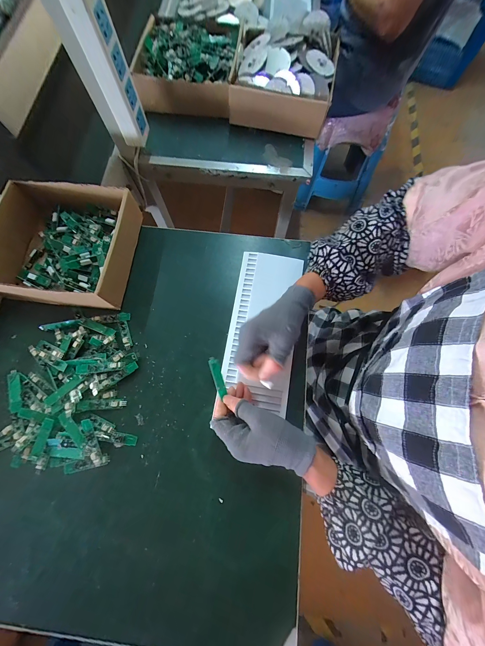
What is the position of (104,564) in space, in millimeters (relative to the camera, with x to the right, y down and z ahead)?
(-184, 323, 325)

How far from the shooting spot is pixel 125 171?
0.531 metres

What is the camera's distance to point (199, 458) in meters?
0.355

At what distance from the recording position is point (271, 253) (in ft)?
1.436

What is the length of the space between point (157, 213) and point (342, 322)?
1.800 feet

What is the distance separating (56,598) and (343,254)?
23.48 inches

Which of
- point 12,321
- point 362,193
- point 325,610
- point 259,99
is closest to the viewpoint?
point 12,321

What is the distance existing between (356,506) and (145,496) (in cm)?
27.7

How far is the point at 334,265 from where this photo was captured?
0.333 m

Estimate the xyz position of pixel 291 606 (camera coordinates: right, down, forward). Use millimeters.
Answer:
(62, 362, 310)

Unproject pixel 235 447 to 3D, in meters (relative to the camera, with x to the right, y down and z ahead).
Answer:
(-0.009, 0.158, 0.308)

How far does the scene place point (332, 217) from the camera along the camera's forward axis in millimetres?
1358

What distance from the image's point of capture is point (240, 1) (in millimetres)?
590

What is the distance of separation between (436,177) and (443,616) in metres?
0.470

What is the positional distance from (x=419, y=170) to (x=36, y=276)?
7.201 ft

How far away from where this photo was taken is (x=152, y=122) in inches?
20.27

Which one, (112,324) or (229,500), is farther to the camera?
(112,324)

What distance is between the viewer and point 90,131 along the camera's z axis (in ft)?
1.909

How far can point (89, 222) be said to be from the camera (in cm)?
44.5

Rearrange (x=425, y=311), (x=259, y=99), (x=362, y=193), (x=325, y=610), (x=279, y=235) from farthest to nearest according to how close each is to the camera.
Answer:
1. (x=362, y=193)
2. (x=325, y=610)
3. (x=279, y=235)
4. (x=259, y=99)
5. (x=425, y=311)

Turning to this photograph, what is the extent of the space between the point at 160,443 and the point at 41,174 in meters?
0.680

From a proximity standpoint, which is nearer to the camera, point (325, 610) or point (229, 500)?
point (229, 500)

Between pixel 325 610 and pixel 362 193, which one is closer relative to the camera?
pixel 325 610
